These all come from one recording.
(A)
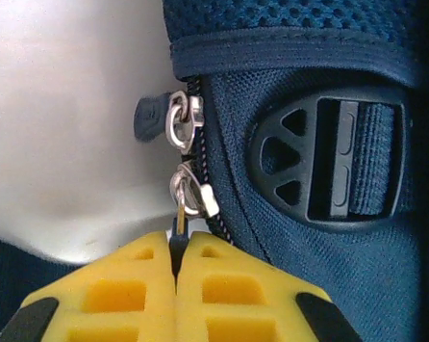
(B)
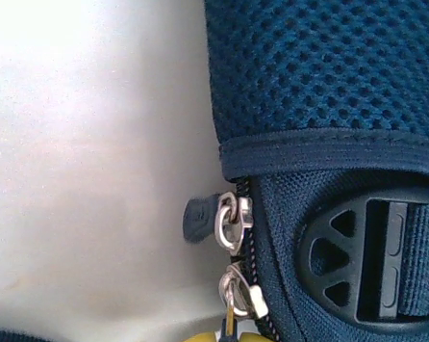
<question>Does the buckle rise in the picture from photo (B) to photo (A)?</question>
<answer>yes</answer>
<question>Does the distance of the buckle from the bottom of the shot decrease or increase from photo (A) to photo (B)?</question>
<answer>decrease</answer>
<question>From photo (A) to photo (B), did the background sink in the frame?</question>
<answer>yes</answer>
